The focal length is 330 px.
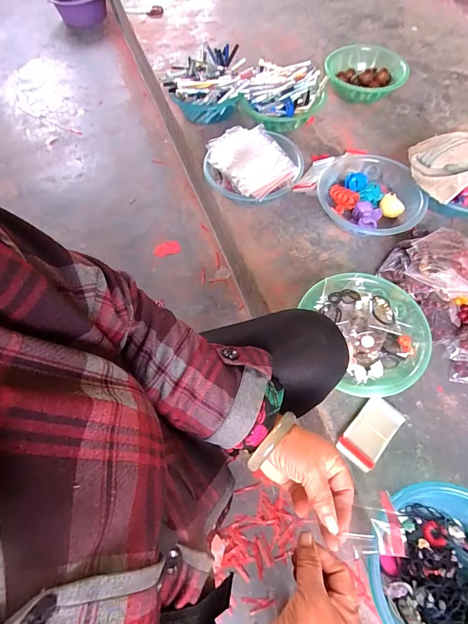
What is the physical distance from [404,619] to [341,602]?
0.28 m

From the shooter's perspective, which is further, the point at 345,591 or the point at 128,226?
the point at 128,226

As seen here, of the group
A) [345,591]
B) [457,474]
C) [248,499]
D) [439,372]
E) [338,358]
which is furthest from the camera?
[248,499]

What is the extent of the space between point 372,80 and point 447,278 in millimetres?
708

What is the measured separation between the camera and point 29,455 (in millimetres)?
174

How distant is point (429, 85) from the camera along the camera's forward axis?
3.424 ft

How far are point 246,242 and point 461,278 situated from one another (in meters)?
0.44

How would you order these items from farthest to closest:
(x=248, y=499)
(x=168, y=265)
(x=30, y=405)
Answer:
1. (x=168, y=265)
2. (x=248, y=499)
3. (x=30, y=405)

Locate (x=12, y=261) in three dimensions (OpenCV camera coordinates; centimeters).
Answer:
(-12.5, -2.8, 18.8)

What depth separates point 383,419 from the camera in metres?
0.60

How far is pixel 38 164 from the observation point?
1308 mm

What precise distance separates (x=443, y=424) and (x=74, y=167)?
138.4 centimetres

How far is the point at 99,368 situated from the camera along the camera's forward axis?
23.8cm

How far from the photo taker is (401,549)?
28.8 cm

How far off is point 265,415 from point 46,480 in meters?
0.22

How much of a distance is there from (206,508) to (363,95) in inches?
43.10

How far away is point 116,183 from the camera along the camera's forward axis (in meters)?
1.18

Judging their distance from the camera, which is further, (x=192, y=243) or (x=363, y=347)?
(x=192, y=243)

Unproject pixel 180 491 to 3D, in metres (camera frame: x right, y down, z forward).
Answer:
(-0.048, 0.160, 0.297)

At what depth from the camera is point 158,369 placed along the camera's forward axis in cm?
33.9

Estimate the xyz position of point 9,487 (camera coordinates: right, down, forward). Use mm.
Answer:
(-111, 87, 165)

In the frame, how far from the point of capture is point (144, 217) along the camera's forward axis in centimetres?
111.3

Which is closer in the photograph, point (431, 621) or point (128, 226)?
point (431, 621)
